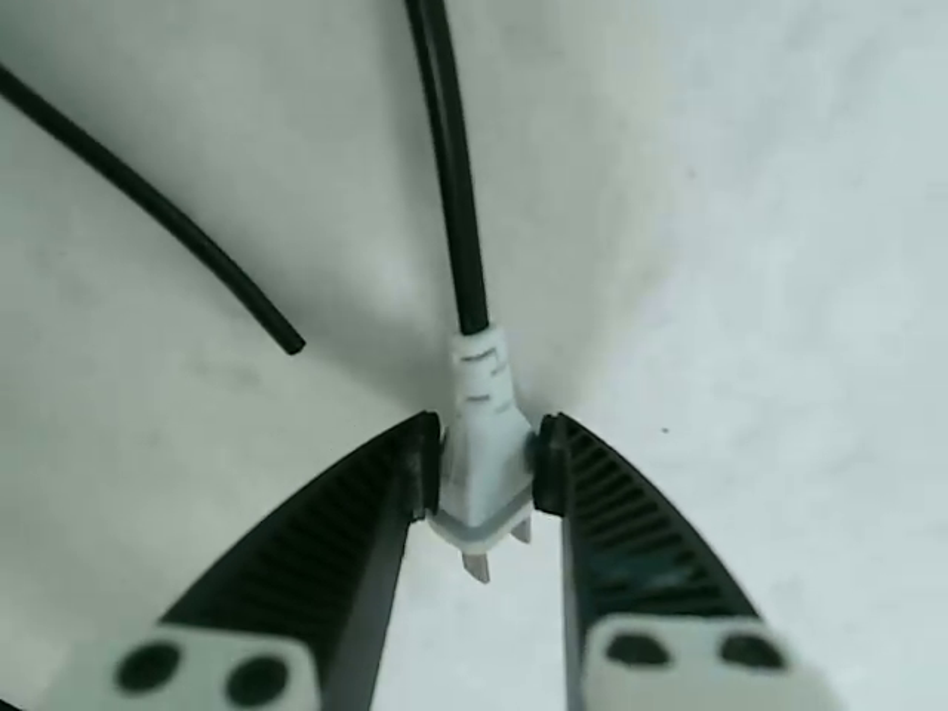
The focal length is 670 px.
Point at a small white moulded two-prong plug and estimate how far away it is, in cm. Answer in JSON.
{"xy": [477, 388], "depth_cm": 11.2}
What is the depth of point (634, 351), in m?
0.117
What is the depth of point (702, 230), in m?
0.103
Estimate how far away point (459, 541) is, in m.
0.127
